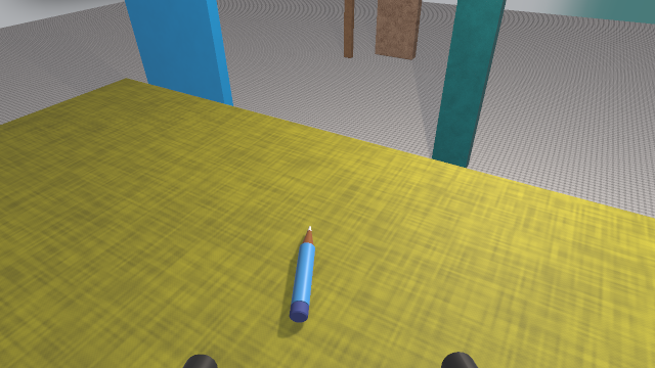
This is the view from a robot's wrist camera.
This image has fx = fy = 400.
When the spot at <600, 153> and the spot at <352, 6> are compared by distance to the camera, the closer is the spot at <600, 153>.
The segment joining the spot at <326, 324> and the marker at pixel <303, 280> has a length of 1.8 inches.
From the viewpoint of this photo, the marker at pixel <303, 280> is 14.5 inches away.
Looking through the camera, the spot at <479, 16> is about 53.1 inches away.
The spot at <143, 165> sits 22.3 inches from the camera.
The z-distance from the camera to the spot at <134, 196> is 19.9 inches.
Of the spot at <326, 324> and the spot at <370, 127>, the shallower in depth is the spot at <326, 324>.
